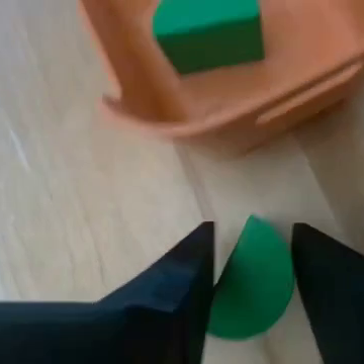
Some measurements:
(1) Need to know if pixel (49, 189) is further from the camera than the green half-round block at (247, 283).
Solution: Yes
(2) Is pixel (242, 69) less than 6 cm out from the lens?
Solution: No
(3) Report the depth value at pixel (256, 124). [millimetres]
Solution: 92 mm
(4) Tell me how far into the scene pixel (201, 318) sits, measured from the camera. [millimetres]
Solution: 81 mm
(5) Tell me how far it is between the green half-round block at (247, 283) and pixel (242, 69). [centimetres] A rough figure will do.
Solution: 9 cm
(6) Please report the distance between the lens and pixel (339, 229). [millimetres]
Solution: 117 mm
